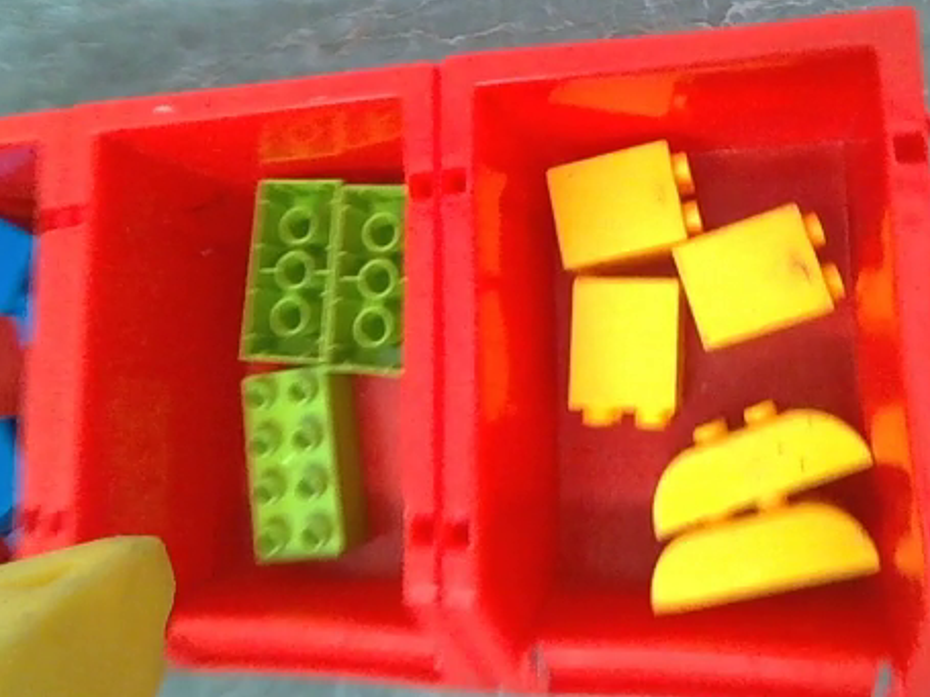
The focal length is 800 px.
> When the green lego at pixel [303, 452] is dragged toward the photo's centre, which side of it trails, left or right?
left
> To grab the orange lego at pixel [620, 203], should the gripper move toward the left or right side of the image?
right
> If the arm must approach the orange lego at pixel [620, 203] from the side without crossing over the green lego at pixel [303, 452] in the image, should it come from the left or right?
right
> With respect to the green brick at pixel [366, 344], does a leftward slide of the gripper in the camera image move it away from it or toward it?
toward it
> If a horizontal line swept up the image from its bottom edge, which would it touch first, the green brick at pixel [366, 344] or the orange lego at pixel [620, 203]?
the green brick
